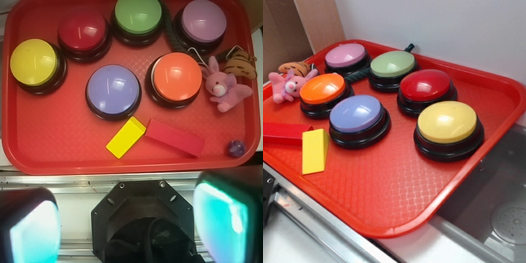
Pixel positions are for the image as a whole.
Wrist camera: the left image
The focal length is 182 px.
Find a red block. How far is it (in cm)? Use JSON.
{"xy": [174, 137], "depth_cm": 27.4}
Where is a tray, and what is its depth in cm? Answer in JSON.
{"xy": [61, 159], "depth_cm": 28.3}
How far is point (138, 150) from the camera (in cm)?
28.8
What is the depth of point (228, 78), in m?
0.266
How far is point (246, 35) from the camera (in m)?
0.288
